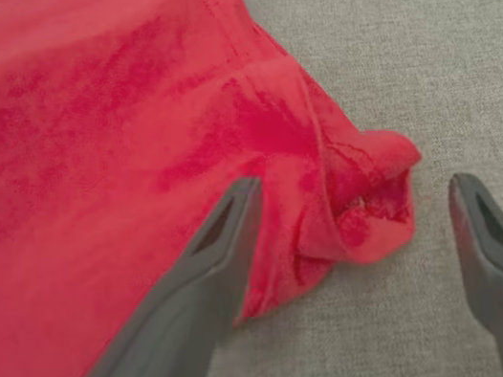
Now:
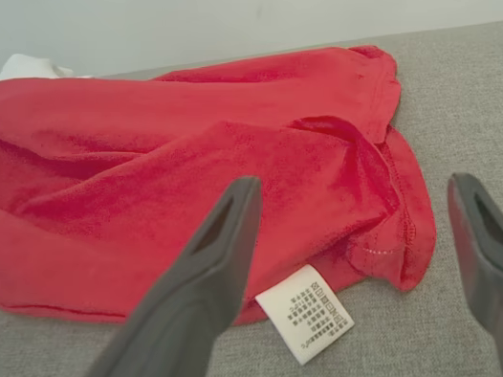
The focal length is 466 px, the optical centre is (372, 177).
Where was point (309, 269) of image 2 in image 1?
out of view
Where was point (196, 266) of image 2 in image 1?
on the gripper
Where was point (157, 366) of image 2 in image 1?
on the gripper
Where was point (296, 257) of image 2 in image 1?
out of view
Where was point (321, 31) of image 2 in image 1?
out of view
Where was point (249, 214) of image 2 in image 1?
on the gripper
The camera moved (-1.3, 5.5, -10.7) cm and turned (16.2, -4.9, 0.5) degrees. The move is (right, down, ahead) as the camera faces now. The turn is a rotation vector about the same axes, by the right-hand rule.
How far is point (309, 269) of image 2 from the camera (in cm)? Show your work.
In image 1: out of view, so can't triangulate
Depth ≈ 19.8 cm
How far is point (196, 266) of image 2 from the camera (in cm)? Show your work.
In image 1: it moves with the camera, so can't triangulate
Depth ≈ 8.3 cm
